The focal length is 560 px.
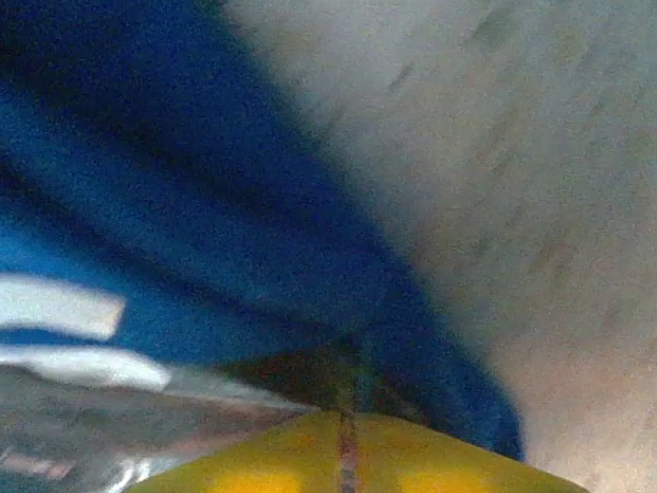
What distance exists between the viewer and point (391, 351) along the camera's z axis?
93mm

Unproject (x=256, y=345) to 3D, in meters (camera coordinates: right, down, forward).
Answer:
(-0.012, 0.016, 0.092)

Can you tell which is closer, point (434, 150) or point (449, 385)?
point (434, 150)

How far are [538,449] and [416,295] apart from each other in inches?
1.62

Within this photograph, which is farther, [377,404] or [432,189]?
[377,404]

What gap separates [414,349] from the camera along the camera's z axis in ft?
0.302

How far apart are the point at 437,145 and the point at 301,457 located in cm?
4.4

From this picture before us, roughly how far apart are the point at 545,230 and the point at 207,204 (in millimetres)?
48

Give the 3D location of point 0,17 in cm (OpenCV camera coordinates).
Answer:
(-4.3, -3.0, 7.3)

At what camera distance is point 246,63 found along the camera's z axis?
72 millimetres

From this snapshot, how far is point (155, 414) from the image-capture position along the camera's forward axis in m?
0.098

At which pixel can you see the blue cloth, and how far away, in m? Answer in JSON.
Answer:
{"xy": [95, 166], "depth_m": 0.081}

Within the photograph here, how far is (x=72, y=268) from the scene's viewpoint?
83 mm

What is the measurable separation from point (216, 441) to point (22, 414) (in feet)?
0.110

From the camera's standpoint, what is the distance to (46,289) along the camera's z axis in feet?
0.276

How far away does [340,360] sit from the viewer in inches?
3.69

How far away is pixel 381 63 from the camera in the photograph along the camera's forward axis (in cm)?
6.4
